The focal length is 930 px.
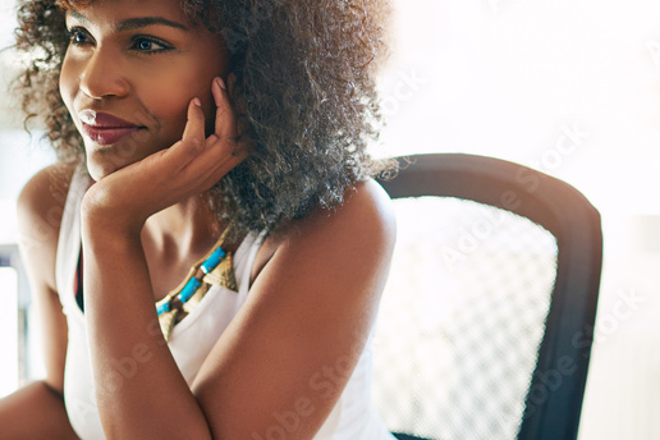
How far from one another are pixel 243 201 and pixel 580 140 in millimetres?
1968

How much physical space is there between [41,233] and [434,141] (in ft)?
6.46

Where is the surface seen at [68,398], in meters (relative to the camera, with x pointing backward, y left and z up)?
(-1.08, 0.31, -0.21)

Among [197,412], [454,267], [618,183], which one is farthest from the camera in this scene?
[618,183]

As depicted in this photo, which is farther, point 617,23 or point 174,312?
point 617,23

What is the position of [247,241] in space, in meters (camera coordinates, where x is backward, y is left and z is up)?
(-1.03, 0.09, -0.02)

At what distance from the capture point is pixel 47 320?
1199mm

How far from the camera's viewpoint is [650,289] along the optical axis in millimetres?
2361

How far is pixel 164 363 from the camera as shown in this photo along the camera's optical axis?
2.80 feet

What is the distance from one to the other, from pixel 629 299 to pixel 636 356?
0.57ft

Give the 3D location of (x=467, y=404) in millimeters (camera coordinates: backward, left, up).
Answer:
(-1121, -157, -215)

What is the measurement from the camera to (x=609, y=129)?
276 cm

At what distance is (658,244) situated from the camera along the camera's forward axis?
2417 millimetres

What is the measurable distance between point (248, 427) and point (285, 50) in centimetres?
41

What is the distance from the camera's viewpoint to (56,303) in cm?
120

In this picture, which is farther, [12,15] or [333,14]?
[12,15]

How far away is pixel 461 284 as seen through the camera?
1.31 m

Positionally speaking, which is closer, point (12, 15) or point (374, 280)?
point (374, 280)

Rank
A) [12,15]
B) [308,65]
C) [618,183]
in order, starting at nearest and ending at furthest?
[308,65], [12,15], [618,183]

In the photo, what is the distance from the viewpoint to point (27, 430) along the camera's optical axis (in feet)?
3.45

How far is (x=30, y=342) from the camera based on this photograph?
7.17ft

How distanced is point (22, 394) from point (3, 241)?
110 cm

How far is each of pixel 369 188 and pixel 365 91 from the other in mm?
132
